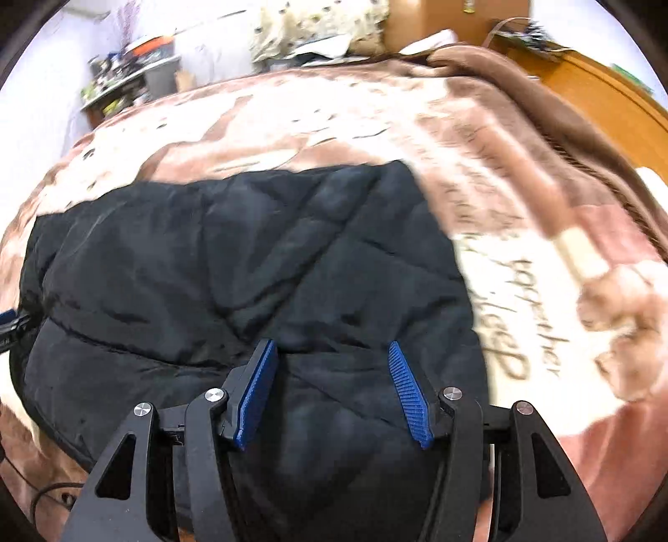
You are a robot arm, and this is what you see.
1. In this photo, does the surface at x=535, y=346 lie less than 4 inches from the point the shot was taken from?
Nope
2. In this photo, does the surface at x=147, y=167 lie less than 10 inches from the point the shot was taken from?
Nope
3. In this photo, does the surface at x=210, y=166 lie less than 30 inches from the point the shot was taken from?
Yep
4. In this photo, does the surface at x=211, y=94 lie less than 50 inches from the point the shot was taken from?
Yep
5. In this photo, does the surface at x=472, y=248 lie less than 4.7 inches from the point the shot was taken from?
Nope
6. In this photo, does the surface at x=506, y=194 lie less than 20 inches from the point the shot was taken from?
Yep
